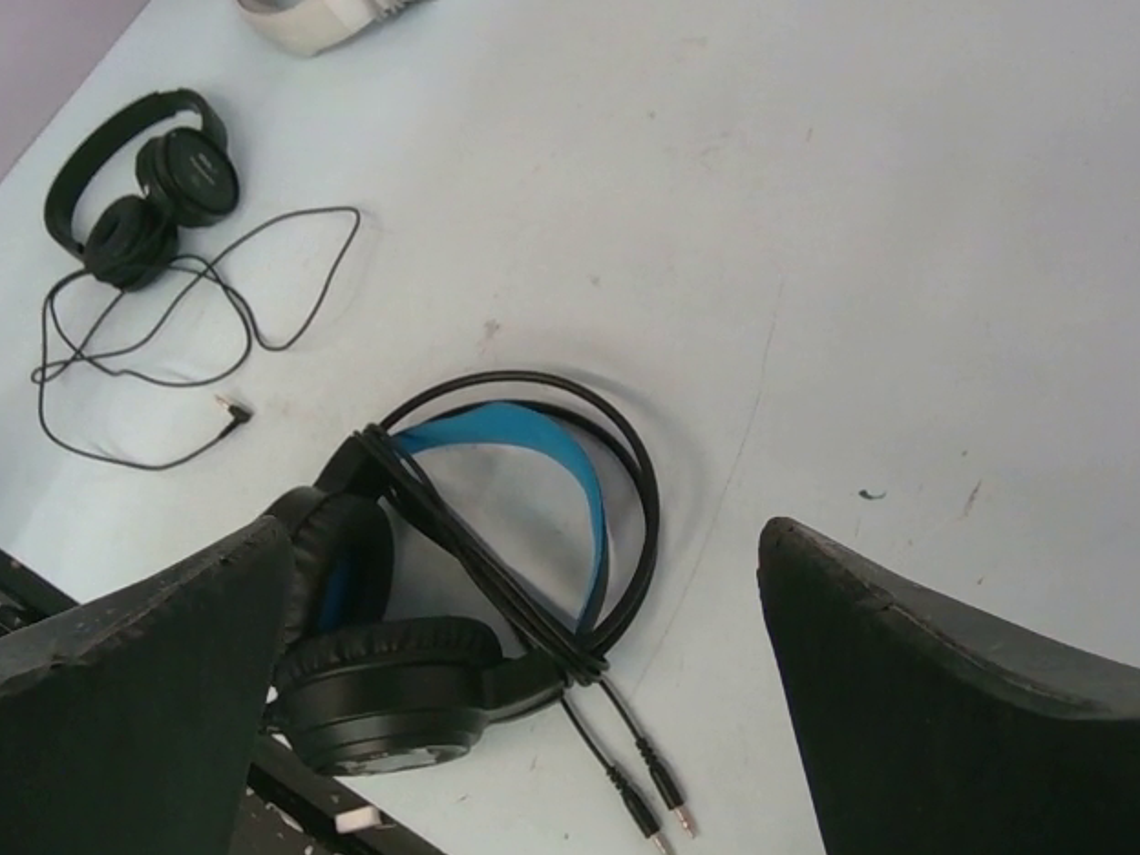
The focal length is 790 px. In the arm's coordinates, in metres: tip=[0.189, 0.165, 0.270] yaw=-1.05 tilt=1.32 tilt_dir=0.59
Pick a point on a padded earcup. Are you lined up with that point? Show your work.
Padded earcup: at (419, 640)
Going straight down, the gripper lands at: (666, 691)
Gap right in the picture: about -0.096 m
Gap up in the picture: about 0.015 m
Picture right, in the arm's axes = (cos(yaw), sin(yaw)) = (cos(-1.05), sin(-1.05)) = (0.498, -0.867)
Picture up, in the arm's axes = (-sin(yaw), cos(yaw)) = (0.867, 0.498)
Move = gap right * picture right + gap up * picture up = -0.096 * (0.498, -0.867) + 0.015 * (0.867, 0.498) = (-0.035, 0.091) m
Goal = tip + move = (0.189, 0.165) + (-0.035, 0.091) = (0.154, 0.256) m
Length of the move = sqrt((-0.035)^2 + 0.091^2) = 0.097 m
Lined up (within 0.02 m)? 0.097 >= 0.02, so no
